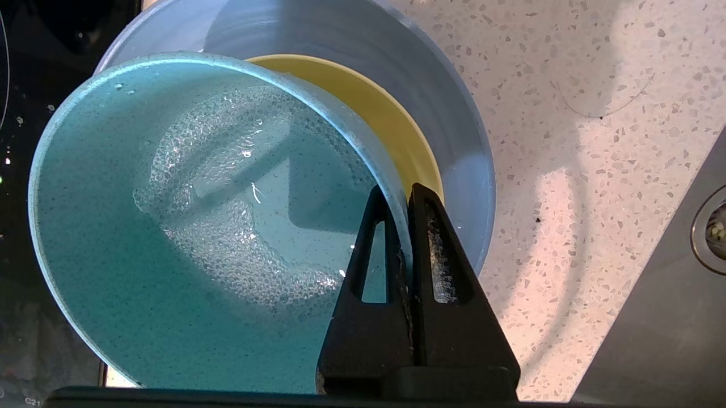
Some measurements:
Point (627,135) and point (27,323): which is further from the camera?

Point (27,323), it's more distant.

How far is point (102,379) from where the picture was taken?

Approximately 23.3 centimeters.

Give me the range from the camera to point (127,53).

16.0 centimeters, roughly.

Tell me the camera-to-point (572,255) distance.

Its depth is about 19.2 centimeters.

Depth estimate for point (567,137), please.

Roughly 17.6 centimeters from the viewpoint.

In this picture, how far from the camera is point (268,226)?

The depth is 18.7 centimeters.

